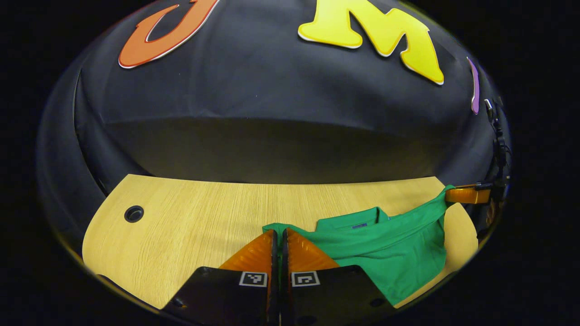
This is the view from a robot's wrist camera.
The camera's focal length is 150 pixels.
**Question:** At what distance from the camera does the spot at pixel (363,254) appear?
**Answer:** 0.179 m.

